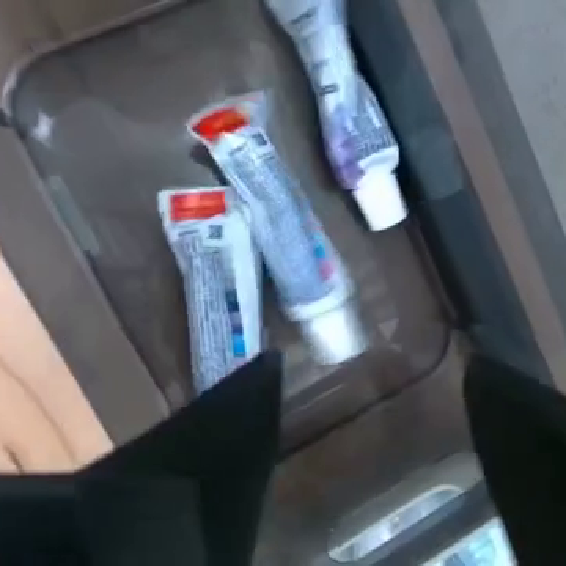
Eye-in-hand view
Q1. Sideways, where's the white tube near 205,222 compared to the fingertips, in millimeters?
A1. About 53 millimeters to the left, I think.

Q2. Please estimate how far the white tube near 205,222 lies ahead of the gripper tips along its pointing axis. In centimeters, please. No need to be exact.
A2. Around 8 centimeters forward.

